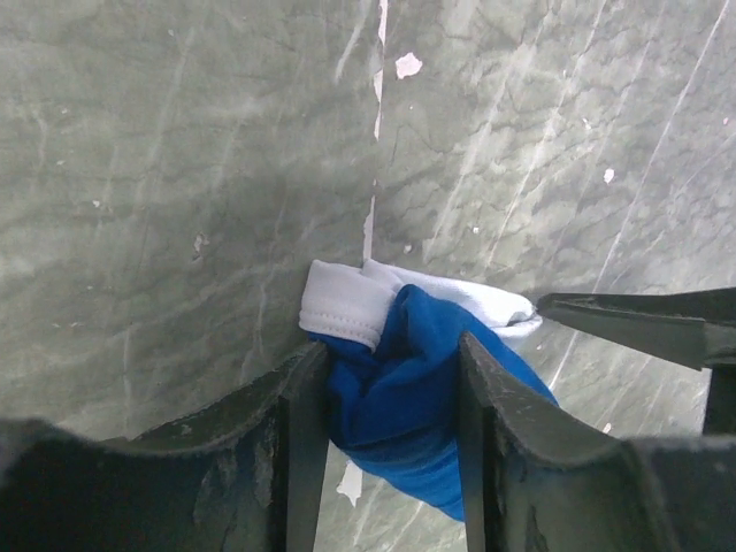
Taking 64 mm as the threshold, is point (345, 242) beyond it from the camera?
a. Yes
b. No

a. Yes

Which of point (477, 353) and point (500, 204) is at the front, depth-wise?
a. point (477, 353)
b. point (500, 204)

a. point (477, 353)

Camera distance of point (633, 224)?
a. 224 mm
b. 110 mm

a. 224 mm

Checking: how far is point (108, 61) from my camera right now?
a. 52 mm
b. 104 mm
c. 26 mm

b. 104 mm

